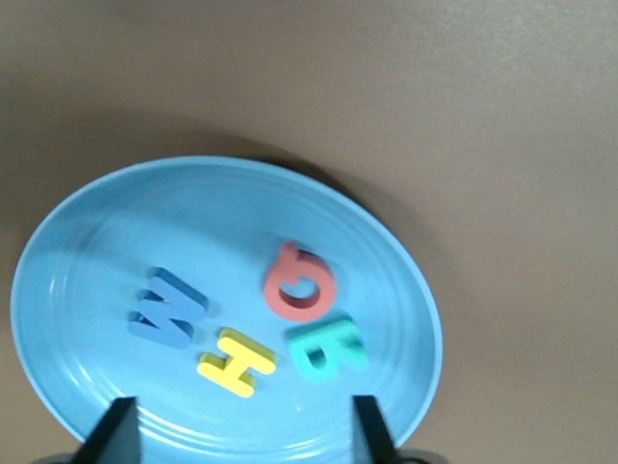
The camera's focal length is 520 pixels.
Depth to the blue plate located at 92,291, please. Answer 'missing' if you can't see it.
Roughly 9.5 inches.
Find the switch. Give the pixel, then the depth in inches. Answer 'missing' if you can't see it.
missing
